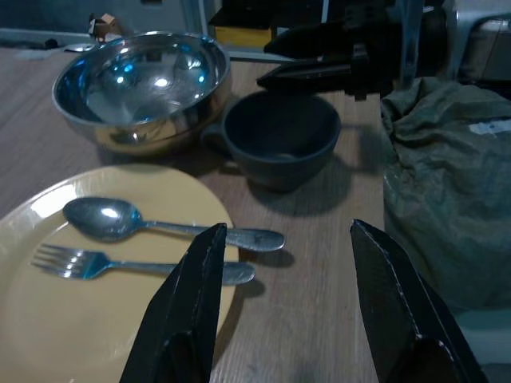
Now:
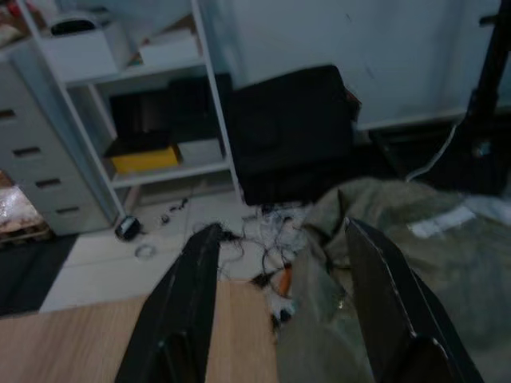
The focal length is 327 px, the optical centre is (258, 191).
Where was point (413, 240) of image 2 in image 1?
[467, 133]
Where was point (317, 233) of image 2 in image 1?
[392, 109]
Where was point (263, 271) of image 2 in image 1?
hidden
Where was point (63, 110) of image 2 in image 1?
out of view
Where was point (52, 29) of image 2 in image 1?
out of view
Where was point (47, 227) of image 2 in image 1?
hidden
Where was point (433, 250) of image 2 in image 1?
[481, 143]
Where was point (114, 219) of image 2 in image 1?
hidden
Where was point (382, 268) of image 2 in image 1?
on the gripper
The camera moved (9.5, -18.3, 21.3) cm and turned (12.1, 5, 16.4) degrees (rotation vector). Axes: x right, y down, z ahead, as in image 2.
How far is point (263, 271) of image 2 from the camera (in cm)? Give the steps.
Same point in image 1: hidden, so can't triangulate
Estimated depth ≈ 108.6 cm
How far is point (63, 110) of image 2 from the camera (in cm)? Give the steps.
Same point in image 1: out of view, so can't triangulate
Estimated depth ≈ 113.1 cm
